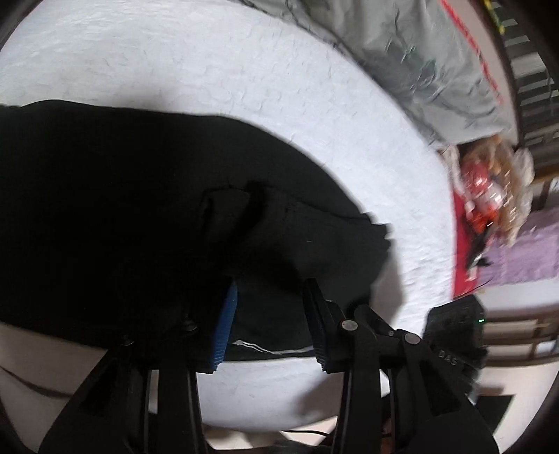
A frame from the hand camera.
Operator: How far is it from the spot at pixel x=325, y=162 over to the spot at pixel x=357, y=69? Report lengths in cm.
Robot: about 25.7 centimetres
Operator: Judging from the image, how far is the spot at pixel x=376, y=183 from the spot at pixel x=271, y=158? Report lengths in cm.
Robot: about 15.1 centimetres
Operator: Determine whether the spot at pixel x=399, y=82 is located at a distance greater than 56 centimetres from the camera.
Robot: nope
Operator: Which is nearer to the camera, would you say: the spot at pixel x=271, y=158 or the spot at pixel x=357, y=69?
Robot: the spot at pixel x=271, y=158
